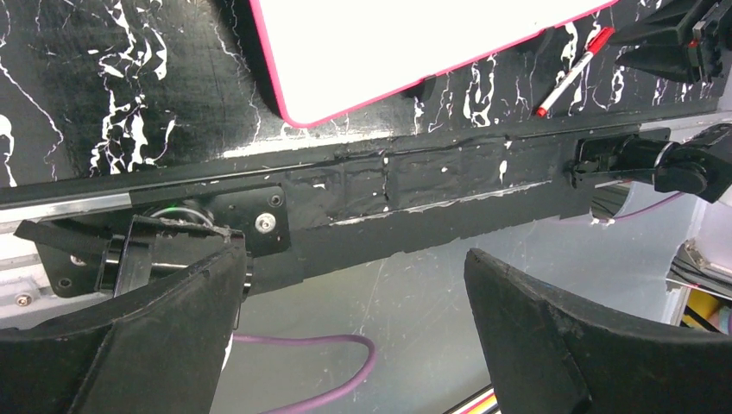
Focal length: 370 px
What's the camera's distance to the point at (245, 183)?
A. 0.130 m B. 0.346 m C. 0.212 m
B.
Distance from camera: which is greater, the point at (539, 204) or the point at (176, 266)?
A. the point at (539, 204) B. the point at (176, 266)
A.
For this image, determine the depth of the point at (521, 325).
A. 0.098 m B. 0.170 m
A.
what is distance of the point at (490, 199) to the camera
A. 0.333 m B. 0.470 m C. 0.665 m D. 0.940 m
B.
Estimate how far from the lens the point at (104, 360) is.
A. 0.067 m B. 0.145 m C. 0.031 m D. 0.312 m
A.
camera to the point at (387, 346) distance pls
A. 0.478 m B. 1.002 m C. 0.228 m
A.
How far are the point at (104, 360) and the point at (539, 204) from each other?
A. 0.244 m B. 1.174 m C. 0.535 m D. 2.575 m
C.
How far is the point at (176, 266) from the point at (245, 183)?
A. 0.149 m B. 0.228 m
A.
